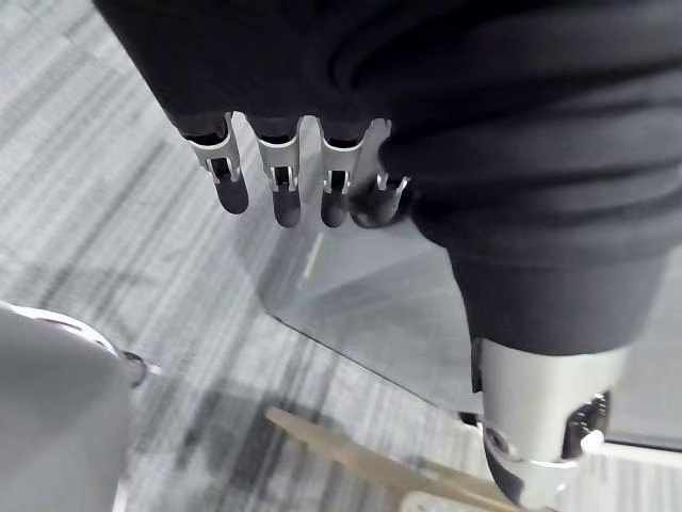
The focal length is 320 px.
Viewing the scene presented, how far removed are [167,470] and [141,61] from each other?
608 mm

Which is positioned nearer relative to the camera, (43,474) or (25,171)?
(43,474)

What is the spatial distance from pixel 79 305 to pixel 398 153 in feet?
2.028

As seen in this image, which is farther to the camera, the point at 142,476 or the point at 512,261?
the point at 142,476

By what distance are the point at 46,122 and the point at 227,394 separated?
56.1 cm

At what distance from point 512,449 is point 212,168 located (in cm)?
15.7

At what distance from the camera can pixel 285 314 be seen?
62.8cm

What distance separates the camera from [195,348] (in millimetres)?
557

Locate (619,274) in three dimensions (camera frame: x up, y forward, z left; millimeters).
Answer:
(-1, 60, -51)

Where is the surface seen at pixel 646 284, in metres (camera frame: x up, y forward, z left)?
(-0.003, 0.063, -0.059)

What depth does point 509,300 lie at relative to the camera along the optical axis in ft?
0.234

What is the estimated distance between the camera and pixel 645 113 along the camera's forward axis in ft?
0.147

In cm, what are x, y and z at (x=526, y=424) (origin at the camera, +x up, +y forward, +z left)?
(-4.6, 9.5, -5.3)

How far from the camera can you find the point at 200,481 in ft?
1.676

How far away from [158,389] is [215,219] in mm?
316

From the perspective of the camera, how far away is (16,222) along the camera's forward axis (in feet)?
1.620

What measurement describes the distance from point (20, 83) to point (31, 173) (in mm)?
171

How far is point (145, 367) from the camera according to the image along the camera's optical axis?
20.36 inches

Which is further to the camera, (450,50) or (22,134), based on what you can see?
(22,134)

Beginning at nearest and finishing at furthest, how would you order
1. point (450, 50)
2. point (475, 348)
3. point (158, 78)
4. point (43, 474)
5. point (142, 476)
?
point (450, 50), point (158, 78), point (475, 348), point (43, 474), point (142, 476)

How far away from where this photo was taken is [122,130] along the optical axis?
0.598 metres

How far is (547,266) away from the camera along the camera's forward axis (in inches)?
2.48

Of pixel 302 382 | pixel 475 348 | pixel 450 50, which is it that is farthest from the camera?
pixel 302 382
